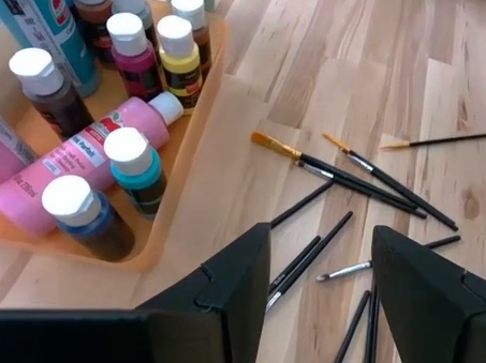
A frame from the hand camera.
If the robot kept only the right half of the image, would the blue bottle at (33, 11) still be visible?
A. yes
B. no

B

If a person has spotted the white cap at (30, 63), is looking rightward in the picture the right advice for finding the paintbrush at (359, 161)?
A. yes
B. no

A

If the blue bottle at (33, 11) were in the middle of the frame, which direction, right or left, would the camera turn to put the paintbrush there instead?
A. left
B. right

B

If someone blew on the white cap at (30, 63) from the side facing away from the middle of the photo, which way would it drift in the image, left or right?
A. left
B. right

B

